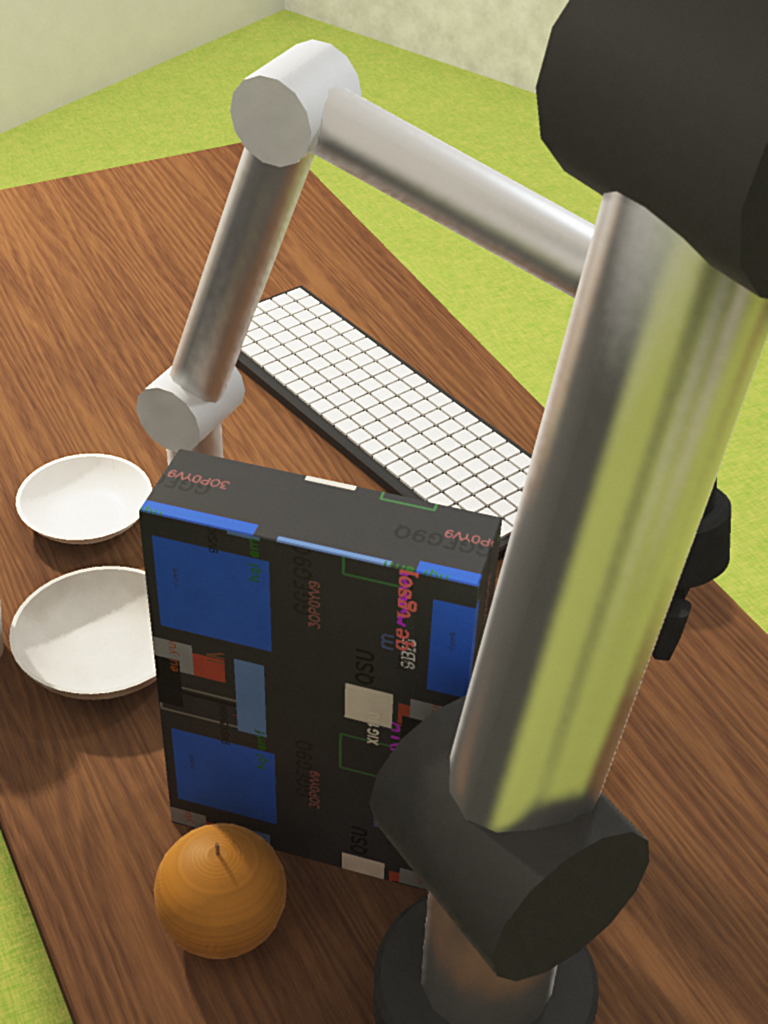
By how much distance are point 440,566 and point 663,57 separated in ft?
1.094

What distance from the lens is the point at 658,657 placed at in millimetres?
931

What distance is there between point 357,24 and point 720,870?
3.573 meters

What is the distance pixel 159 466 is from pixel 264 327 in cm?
22.0

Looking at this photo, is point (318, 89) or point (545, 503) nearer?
point (545, 503)

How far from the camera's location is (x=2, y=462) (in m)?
1.271

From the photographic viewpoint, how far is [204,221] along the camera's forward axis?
160.9 cm

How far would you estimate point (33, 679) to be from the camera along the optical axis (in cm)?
103.4

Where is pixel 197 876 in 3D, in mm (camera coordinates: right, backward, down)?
(-113, -860, 220)

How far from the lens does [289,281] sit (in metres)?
1.517

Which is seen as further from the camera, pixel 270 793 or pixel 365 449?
pixel 365 449

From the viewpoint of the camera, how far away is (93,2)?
3.644m

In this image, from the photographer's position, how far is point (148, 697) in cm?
106.5

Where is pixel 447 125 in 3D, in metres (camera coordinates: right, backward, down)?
(0.165, -3.691, -1.004)

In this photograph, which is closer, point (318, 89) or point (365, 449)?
point (318, 89)

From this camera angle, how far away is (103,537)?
1.164 m

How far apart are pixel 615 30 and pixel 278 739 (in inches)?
20.08
